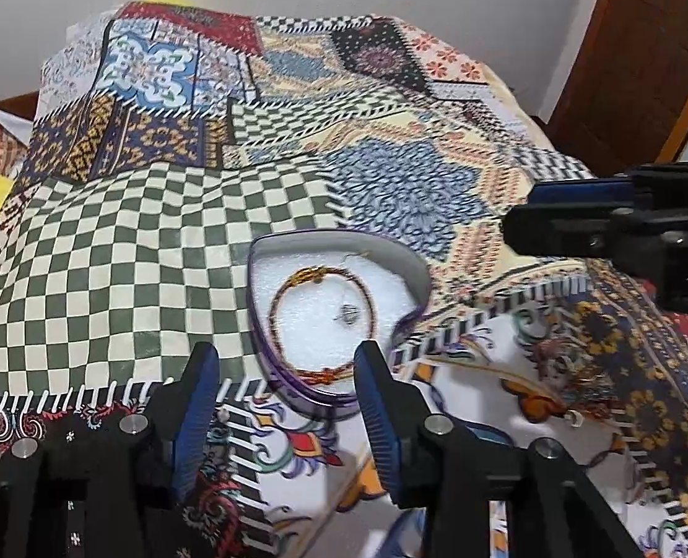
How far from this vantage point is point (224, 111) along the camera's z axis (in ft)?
1.264

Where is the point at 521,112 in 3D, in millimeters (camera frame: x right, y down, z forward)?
(332, -292, 592)

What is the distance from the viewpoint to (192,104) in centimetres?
36.9

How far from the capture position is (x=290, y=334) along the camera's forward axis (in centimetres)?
18.5

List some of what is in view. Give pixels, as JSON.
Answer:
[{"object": "wooden door", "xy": [659, 13]}, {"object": "red-and-gold beaded bracelet", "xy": [281, 291]}, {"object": "thin chain", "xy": [349, 314]}]

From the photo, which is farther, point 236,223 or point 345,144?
point 345,144

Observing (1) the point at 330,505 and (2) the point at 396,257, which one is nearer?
(1) the point at 330,505

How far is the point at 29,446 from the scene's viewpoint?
55 millimetres

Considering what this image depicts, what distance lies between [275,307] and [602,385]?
192mm

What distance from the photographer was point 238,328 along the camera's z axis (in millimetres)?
204

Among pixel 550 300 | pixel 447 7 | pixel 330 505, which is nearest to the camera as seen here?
pixel 330 505

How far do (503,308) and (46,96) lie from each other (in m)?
0.530

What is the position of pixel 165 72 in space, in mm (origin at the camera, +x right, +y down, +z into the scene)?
(-208, -249, 370)

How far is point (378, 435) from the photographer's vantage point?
8.7 cm

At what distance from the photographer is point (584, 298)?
8.74 inches

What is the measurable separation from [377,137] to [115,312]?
0.261 m

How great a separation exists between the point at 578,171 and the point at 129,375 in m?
0.476

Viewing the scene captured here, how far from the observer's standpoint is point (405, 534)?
142 millimetres
